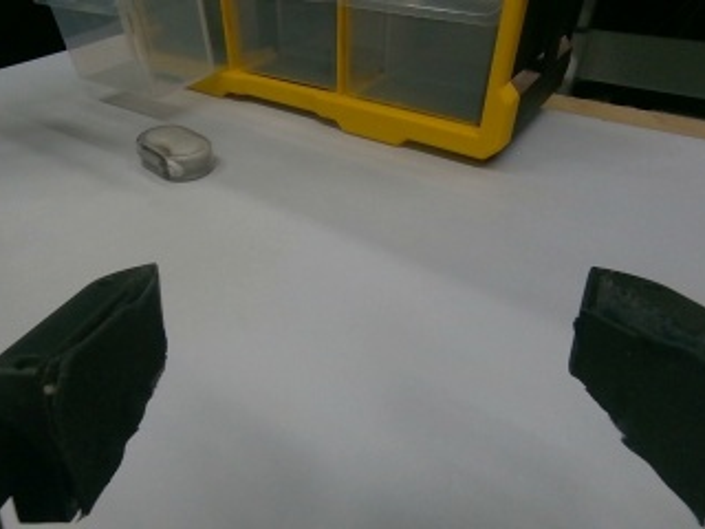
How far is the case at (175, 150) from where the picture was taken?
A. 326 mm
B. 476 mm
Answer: A
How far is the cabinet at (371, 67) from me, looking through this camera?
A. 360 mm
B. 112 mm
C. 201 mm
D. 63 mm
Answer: A
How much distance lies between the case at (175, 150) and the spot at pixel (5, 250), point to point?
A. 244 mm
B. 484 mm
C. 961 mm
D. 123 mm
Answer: D
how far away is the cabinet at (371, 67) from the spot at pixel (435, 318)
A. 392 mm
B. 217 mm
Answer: B
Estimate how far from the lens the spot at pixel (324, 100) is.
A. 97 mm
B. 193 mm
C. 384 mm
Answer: C
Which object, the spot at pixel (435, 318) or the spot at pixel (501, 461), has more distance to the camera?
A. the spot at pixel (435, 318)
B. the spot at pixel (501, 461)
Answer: A
